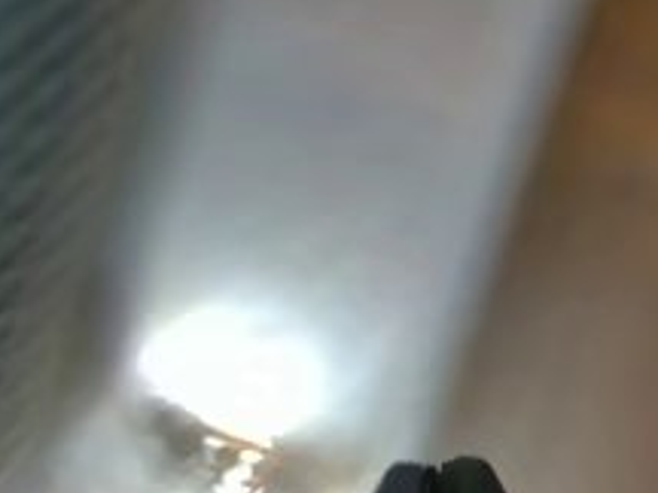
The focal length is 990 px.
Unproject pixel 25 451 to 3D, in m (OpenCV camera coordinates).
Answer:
(-0.090, 0.061, 0.312)

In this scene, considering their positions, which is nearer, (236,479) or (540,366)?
(540,366)

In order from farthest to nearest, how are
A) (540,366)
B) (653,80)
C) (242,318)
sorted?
1. (242,318)
2. (540,366)
3. (653,80)

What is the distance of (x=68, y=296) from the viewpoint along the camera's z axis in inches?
11.71

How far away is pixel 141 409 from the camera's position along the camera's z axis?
1.017 ft

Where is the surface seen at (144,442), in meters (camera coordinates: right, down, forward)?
(-0.055, 0.059, 0.312)

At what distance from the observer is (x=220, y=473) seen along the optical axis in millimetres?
307

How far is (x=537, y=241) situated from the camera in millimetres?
269

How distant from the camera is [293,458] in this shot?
29.9cm

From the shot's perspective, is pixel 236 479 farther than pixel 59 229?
Yes

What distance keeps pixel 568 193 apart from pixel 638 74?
0.037m

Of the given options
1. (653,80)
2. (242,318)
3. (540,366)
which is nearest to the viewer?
(653,80)

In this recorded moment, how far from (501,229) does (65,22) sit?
0.125m

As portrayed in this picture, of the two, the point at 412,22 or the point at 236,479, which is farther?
the point at 236,479

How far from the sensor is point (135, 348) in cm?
30.7

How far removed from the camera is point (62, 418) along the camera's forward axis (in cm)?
31.6

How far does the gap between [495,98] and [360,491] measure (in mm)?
121

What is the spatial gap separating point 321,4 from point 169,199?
7.3 cm

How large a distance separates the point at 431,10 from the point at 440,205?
2.12 inches

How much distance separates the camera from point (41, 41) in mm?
237

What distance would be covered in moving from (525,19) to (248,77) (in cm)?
8.0

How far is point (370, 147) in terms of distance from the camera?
0.277 meters

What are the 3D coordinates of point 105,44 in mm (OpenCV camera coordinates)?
(-58, -53, 260)
